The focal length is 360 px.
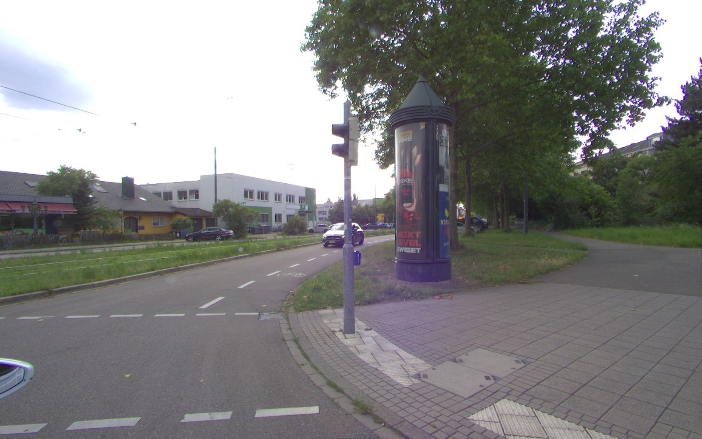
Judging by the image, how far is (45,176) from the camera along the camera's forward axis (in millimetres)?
34773

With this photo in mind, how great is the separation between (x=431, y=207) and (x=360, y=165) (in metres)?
4.53

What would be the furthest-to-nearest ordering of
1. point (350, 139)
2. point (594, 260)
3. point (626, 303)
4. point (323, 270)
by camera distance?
1. point (594, 260)
2. point (323, 270)
3. point (626, 303)
4. point (350, 139)

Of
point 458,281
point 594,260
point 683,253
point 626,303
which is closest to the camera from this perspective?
point 626,303

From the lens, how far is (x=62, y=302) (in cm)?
690

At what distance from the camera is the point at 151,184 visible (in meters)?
62.5

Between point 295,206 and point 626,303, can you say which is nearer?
point 626,303

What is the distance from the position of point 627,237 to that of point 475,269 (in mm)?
15956

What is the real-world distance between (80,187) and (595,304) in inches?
1615

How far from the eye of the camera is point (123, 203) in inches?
1692

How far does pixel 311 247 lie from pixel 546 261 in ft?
43.3

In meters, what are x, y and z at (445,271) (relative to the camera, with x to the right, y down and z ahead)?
(2.45, 1.12, 9.32)

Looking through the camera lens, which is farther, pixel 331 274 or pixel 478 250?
pixel 478 250

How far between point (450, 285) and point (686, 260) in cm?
1101

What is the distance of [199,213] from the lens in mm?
49680

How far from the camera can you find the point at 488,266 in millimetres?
12050

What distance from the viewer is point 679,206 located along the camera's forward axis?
89.4 feet

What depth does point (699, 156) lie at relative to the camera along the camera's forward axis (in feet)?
87.2

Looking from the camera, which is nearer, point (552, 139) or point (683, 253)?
point (552, 139)

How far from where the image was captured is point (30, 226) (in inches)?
1334

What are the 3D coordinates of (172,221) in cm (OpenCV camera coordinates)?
(-2444, -56, 4907)

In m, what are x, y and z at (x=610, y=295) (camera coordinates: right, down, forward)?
(5.62, 1.44, 7.79)

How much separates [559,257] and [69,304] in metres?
15.6
